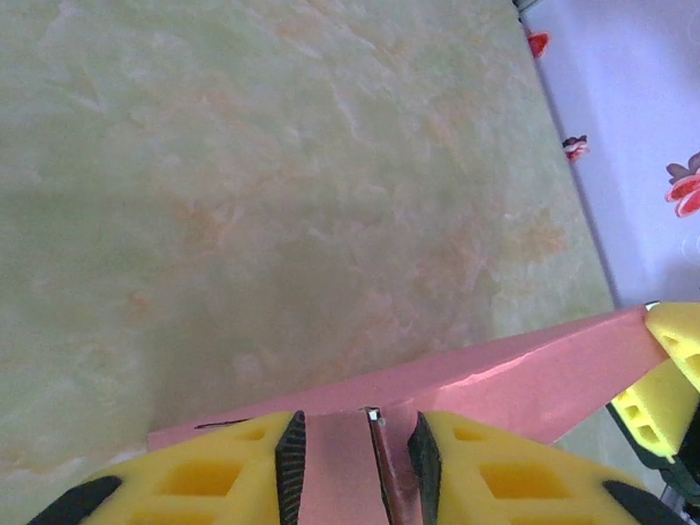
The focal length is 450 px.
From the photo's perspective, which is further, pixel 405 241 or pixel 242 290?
pixel 405 241

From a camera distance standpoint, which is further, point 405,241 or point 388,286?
point 405,241

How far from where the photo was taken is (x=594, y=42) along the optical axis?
0.64 meters

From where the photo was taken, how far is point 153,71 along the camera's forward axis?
221mm

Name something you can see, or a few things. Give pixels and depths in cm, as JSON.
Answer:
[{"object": "pink panel", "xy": [504, 374], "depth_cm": 12.3}]

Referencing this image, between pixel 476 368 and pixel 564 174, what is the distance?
528 mm

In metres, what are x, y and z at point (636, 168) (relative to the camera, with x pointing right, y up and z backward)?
(0.399, 0.131, -0.622)

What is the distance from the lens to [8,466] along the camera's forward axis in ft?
0.48

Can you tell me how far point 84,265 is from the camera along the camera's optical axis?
0.18 m

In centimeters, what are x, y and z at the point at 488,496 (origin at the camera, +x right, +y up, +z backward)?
(1.8, -3.1, -5.9)

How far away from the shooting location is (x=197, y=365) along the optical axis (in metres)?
0.20

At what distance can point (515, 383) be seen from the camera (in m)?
0.12

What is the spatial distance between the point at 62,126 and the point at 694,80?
694mm

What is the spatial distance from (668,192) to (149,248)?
0.66 metres

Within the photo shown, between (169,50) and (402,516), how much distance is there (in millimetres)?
236

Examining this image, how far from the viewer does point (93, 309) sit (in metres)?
0.18

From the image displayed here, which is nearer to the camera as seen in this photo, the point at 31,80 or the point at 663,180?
the point at 31,80

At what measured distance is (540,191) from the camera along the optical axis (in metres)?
0.50
